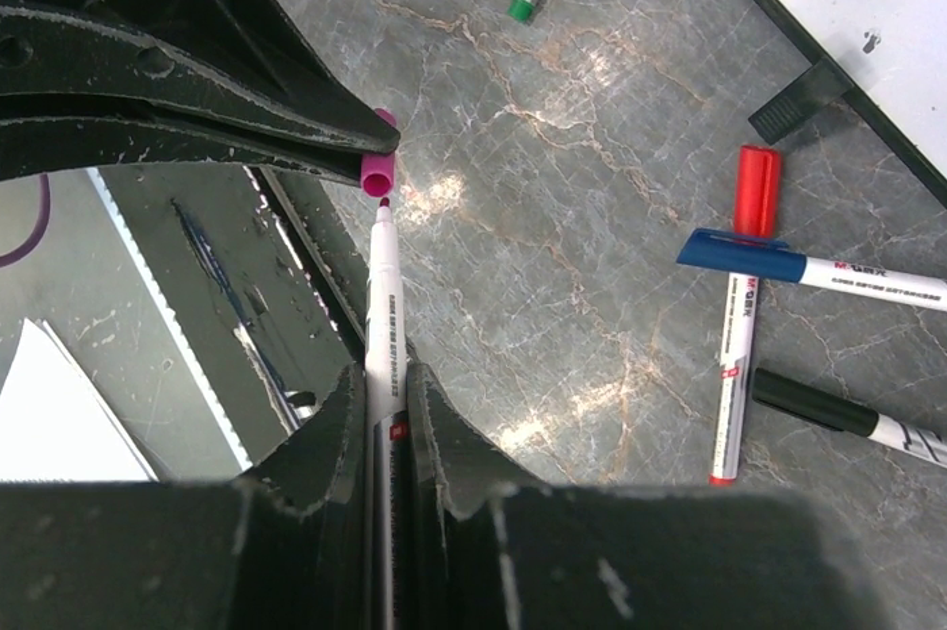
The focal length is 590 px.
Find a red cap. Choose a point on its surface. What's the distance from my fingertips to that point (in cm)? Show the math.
Where the fingertips would meet: pixel (391, 375), depth: about 14.9 cm
Red cap: pixel (759, 164), depth: about 21.5 cm
Ahead = object depth - fingertip depth = 21.5 - 14.9 = 6.6 cm
Right of the fingertips: about 13.6 cm
Down from the fingertips: about -7.0 cm
Distance = sqrt(ahead^2 + right^2 + down^2) = sqrt(6.6^2 + 13.6^2 + (-7.0)^2) = 16.7 cm
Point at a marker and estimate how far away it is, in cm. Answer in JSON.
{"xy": [794, 399], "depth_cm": 22.3}
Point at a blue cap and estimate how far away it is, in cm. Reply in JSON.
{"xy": [720, 250], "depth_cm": 21.7}
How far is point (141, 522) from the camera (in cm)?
3.3
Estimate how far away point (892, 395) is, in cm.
21.5
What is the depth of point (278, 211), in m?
0.35
